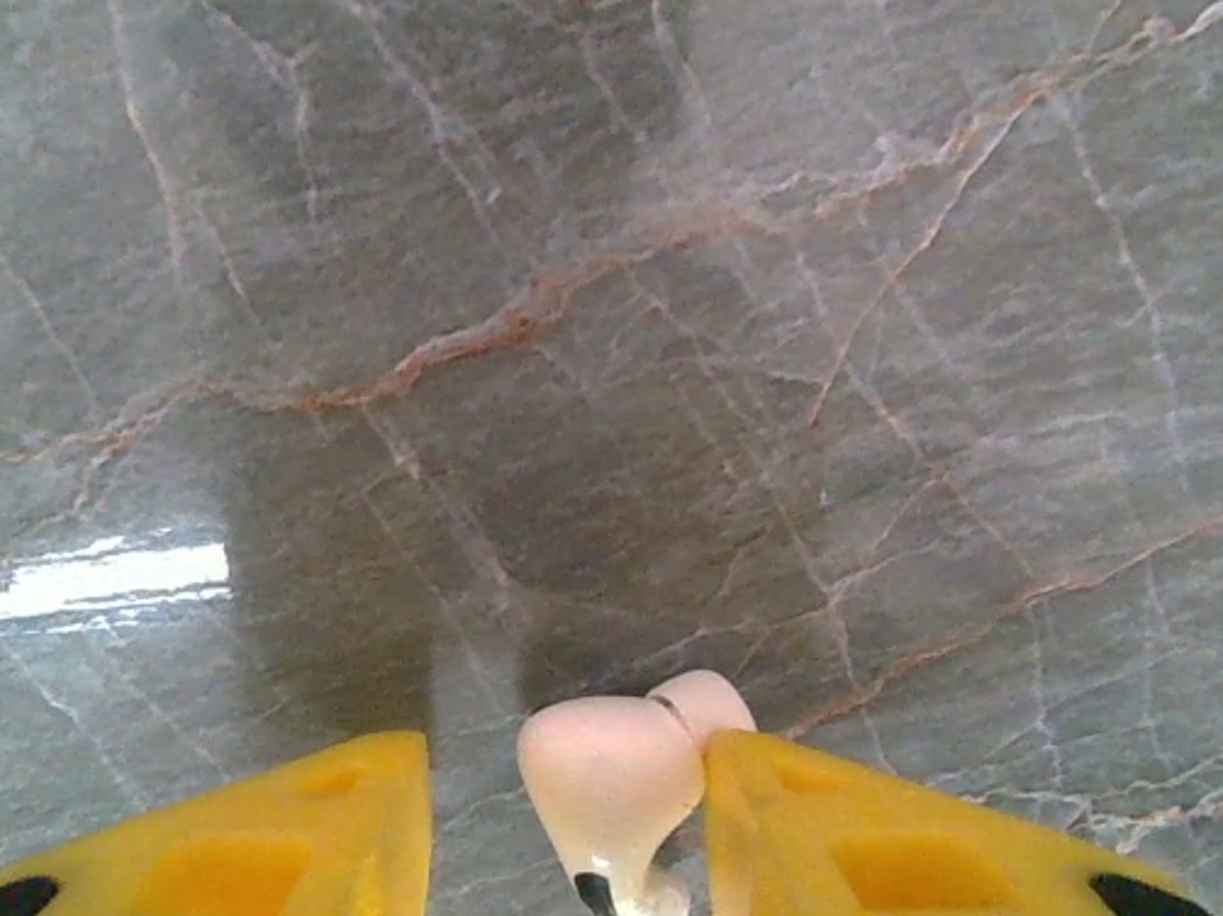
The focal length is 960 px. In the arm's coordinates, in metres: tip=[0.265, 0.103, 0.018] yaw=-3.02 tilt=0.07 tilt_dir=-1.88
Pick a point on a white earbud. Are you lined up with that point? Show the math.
White earbud: pixel (607, 763)
Where the gripper would land: (569, 774)
Error right in the picture: about 0.004 m
Error up in the picture: about 0.005 m
Picture right, in the arm's axes = (cos(yaw), sin(yaw)) = (cos(-3.02), sin(-3.02)) = (-0.993, -0.121)
Picture up, in the arm's axes = (-sin(yaw), cos(yaw)) = (0.121, -0.993)
Move = error right * picture right + error up * picture up = 0.004 * (-0.993, -0.121) + 0.005 * (0.121, -0.993) = (-0.003, -0.005) m
New position = tip + move = (0.265, 0.103) + (-0.003, -0.005) = (0.262, 0.098) m
Length of the move = sqrt((-0.003)^2 + (-0.005)^2) = 0.006 m
Lined up (within 0.02 m)? 0.006 < 0.02, so yes
